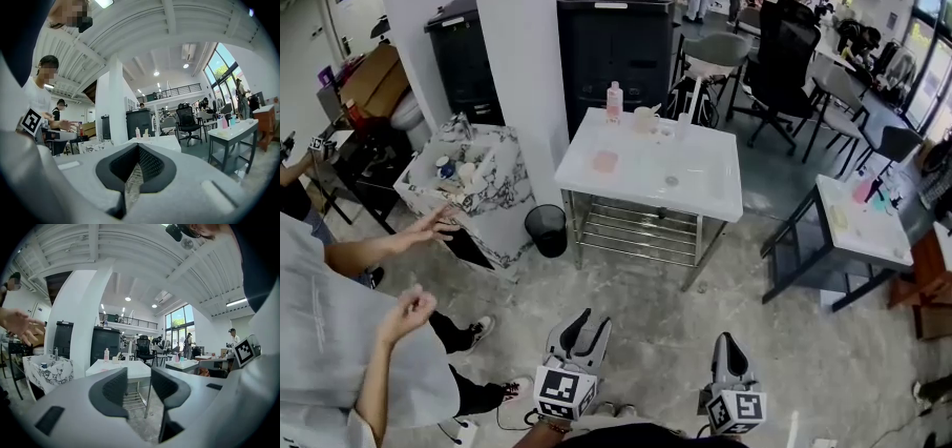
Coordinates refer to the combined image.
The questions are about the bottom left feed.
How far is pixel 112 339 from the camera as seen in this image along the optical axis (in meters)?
1.092

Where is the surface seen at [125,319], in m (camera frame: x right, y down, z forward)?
(-1.379, -1.589, 6.105)

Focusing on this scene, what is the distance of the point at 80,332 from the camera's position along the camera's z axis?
648 mm

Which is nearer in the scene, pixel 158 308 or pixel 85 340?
pixel 85 340

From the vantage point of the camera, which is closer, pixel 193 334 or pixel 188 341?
pixel 188 341

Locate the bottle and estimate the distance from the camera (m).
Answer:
(106, 355), 0.838 m

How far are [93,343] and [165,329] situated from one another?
6.587 m

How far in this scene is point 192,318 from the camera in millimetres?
4100

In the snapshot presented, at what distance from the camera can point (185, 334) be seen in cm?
470.8

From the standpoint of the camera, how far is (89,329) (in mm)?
776

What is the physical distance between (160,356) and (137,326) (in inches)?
180.92

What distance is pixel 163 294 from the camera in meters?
4.465

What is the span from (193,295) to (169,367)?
238.9 centimetres

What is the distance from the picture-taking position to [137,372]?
2.185 feet

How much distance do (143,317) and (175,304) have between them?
3340 mm

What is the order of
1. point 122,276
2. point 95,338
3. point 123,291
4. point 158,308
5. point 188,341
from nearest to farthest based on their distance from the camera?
1. point 95,338
2. point 188,341
3. point 122,276
4. point 123,291
5. point 158,308

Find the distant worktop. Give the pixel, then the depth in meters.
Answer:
(104, 367), 0.661 meters

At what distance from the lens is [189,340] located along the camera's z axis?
272.6cm

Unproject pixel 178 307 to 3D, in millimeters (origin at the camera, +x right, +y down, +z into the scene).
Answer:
(3367, -2499, 5054)
